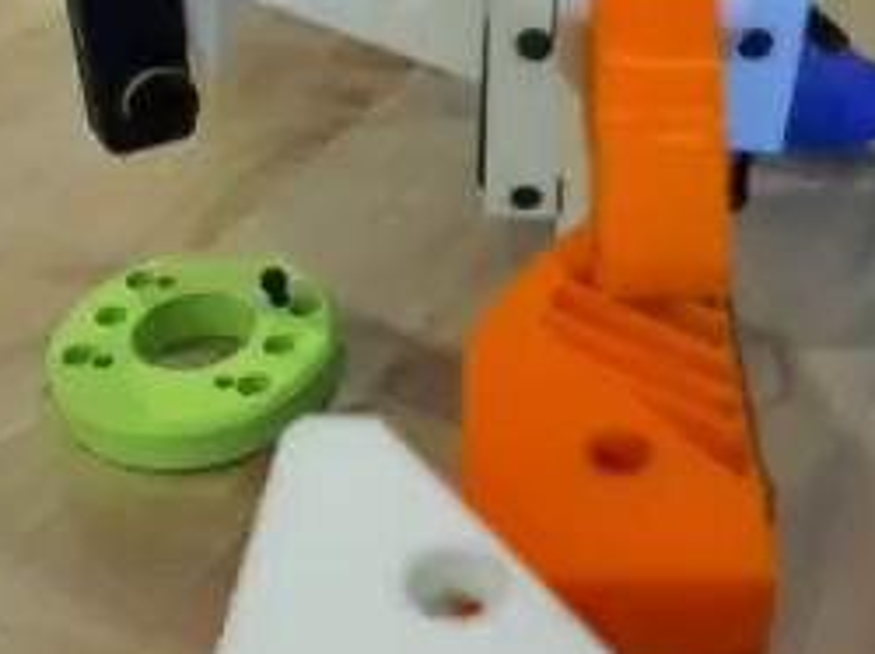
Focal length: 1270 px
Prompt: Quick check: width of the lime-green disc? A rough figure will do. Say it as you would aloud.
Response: nine centimetres

